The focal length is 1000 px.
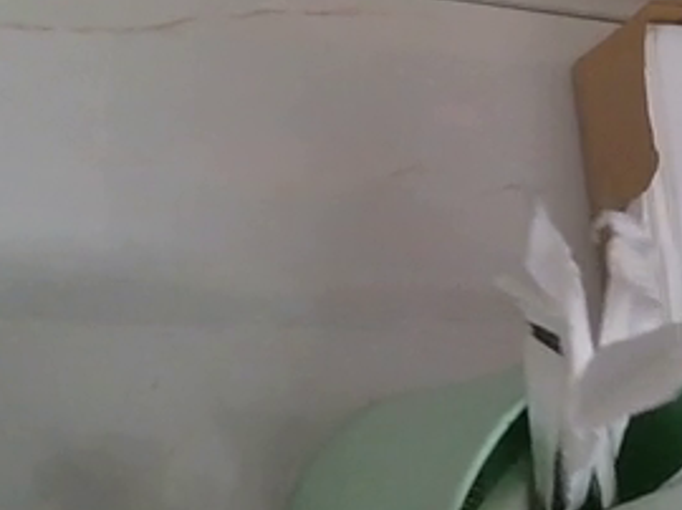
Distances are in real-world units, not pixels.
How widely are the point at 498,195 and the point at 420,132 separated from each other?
0.036m

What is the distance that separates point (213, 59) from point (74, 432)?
126mm

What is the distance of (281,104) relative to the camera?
0.342 metres

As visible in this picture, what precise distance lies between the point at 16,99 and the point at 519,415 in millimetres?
203

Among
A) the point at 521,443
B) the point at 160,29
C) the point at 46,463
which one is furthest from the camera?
the point at 160,29

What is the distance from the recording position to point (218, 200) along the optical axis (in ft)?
1.085

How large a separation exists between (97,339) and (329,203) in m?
0.084

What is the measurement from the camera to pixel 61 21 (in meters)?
0.332

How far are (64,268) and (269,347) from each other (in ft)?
0.214

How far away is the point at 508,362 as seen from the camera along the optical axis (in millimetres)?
341

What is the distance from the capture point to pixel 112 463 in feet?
1.013

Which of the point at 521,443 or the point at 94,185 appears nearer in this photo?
the point at 521,443

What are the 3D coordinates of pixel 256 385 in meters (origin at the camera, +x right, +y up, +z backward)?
(-0.025, -0.040, -0.322)

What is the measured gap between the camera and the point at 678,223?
311mm

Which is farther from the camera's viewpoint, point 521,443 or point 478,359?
point 478,359

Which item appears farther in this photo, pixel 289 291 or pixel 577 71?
pixel 577 71

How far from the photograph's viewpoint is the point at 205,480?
0.313 metres

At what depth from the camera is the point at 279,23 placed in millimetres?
348

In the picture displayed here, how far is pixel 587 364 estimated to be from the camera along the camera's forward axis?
120 mm

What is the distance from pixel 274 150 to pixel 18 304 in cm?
9.1

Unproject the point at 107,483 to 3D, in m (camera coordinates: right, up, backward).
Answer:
(-0.066, -0.066, -0.308)

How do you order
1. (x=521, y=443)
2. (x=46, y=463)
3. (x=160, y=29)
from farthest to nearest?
(x=160, y=29)
(x=46, y=463)
(x=521, y=443)

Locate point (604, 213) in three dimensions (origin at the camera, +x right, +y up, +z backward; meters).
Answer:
(0.093, 0.015, -0.341)
